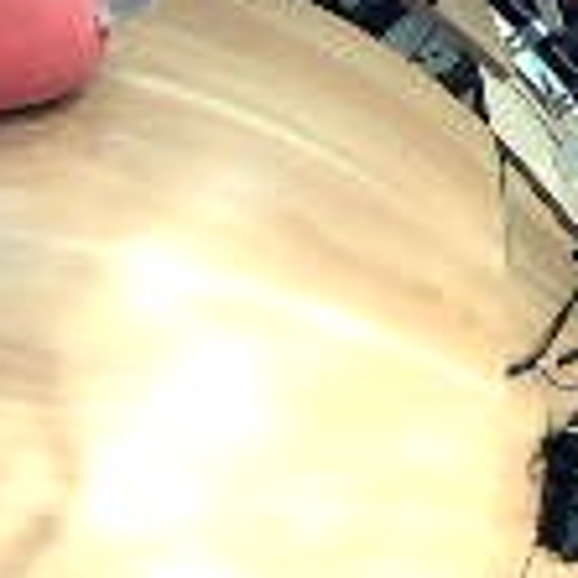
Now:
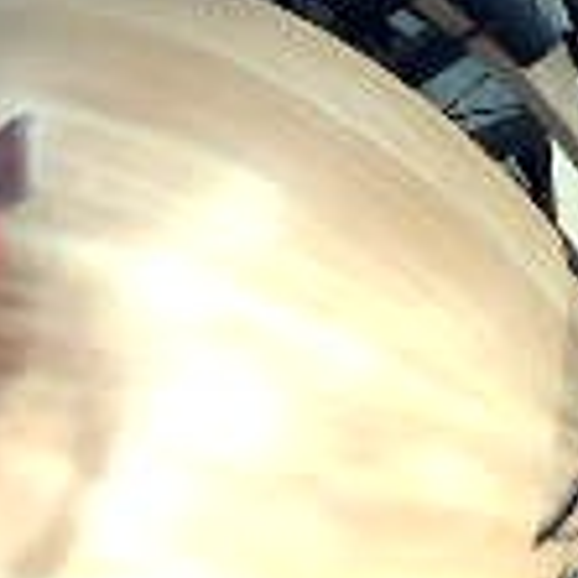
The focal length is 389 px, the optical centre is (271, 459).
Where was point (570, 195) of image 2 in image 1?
[510, 119]
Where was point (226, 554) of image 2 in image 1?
[243, 257]
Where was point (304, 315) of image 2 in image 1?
[286, 128]
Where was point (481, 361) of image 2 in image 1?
[426, 186]
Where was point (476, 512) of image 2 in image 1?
[444, 295]
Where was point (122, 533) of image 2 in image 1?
[167, 227]
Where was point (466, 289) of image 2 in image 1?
[405, 138]
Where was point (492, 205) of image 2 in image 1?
[422, 95]
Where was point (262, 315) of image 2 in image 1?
[259, 123]
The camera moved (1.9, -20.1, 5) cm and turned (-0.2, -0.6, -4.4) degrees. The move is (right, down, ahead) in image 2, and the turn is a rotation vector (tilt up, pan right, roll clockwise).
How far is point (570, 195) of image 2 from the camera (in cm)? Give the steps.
Same point in image 1: (510, 119)
Lens distortion: too large to triangulate
Estimated depth ≈ 43.9 cm
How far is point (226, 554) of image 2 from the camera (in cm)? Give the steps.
Same point in image 1: (243, 257)
Lens distortion: too large to triangulate
Estimated depth ≈ 21.1 cm
